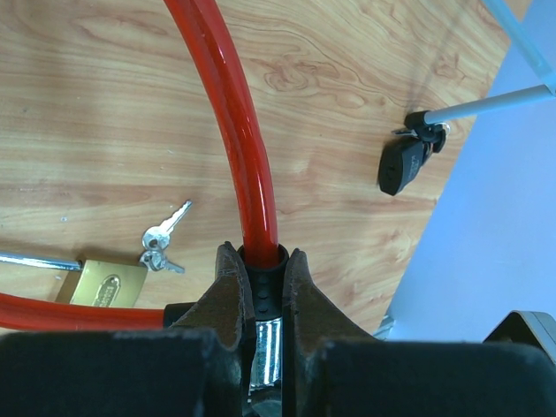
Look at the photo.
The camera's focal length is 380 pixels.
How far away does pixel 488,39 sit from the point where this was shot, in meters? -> ~0.483 m
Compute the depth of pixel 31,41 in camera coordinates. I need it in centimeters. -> ~17.3 cm
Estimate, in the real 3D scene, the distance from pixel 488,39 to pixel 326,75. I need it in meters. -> ~0.301 m
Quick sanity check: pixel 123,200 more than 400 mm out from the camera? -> no
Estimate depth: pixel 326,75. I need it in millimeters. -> ~314 mm
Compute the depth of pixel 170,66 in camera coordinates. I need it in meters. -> ~0.222 m
